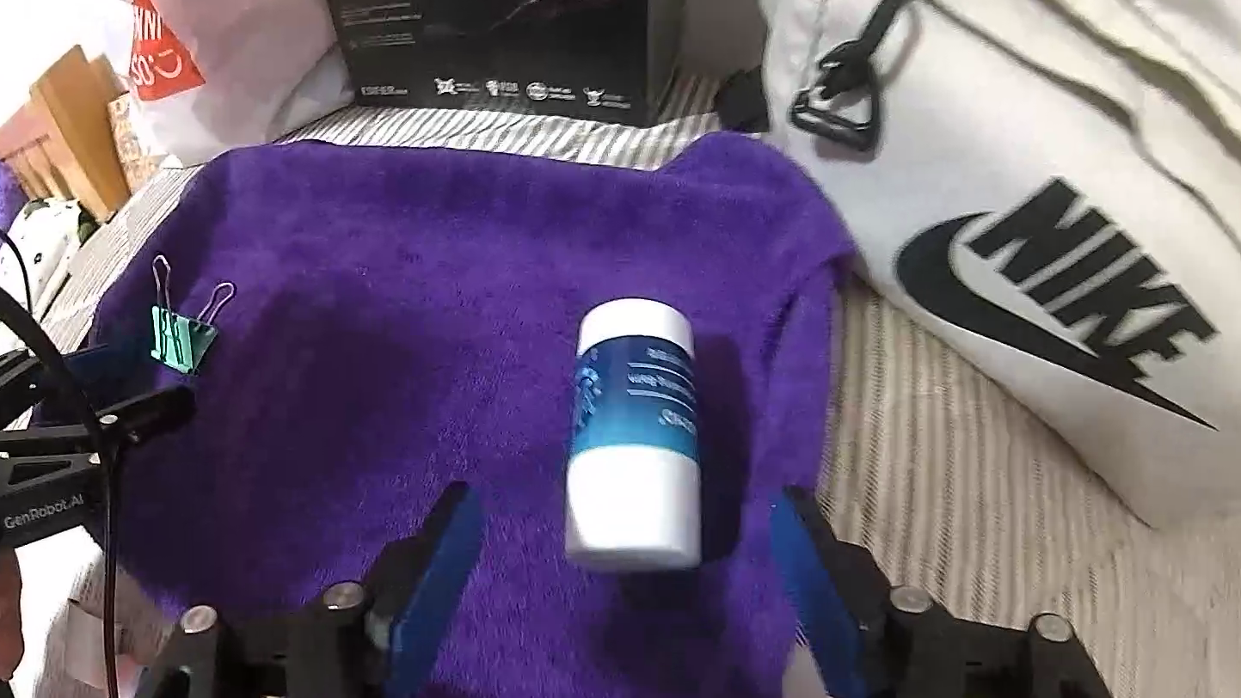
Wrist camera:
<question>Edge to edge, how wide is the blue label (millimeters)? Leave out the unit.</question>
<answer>33</answer>
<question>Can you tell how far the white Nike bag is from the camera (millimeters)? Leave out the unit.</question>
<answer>121</answer>
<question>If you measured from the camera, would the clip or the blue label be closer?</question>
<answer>blue label</answer>
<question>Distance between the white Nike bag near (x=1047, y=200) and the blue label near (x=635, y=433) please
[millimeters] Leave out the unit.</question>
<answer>146</answer>
